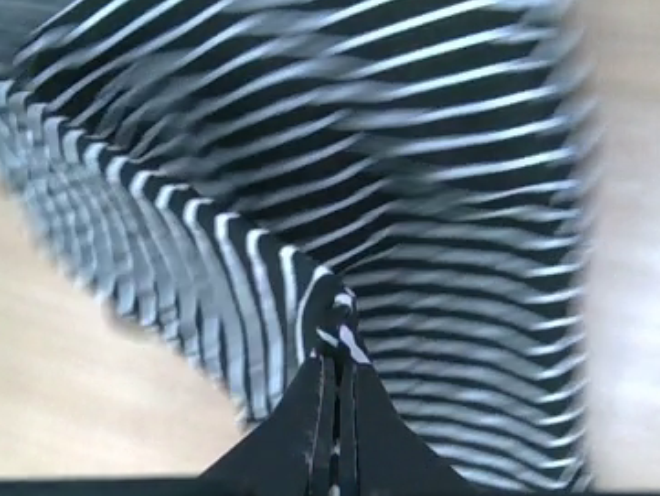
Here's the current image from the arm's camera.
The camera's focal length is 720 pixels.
Need depth of pixel <359, 127> from the camera.
A) 23.3 inches
B) 112.8 inches
C) 51.3 inches
D) 10.6 inches
-> D
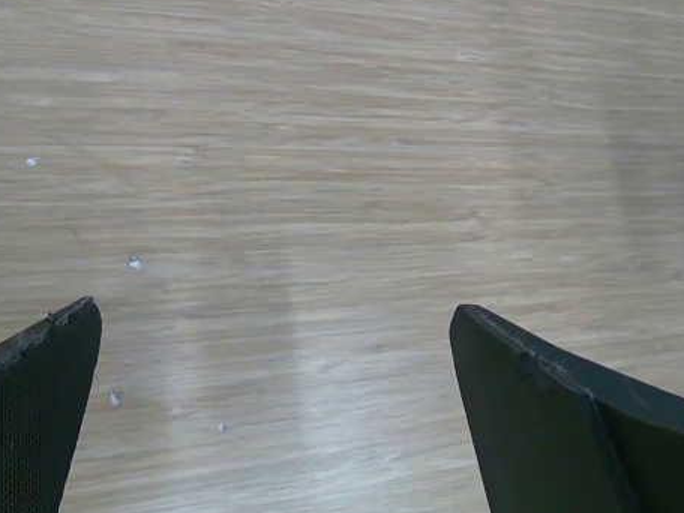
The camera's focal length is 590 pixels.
Need depth of pixel <470, 44> from the camera.
A) 6.1 inches
B) 13.1 inches
C) 59.8 inches
D) 27.9 inches
-> B
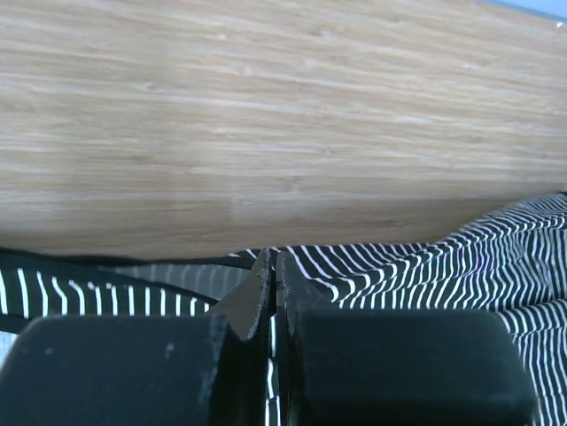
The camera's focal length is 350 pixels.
Need depth of pixel <535, 123> from the camera.
A) 4.7 inches
B) 13.1 inches
C) 7.8 inches
-> B
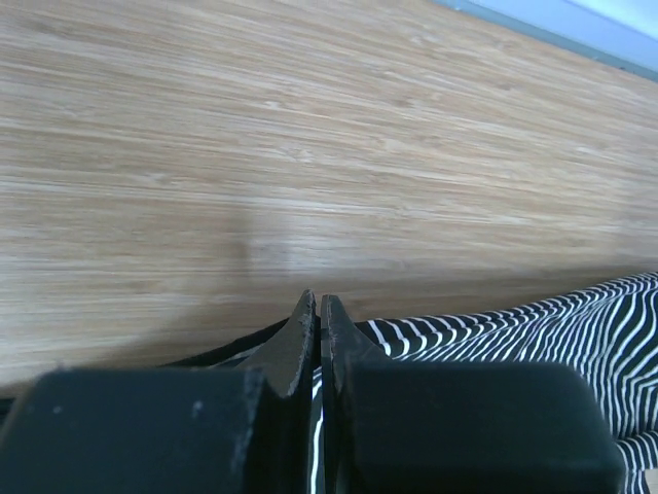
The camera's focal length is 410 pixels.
Need depth of pixel <333, 253> from the camera.
A) 11.5 inches
B) 8.0 inches
-> B
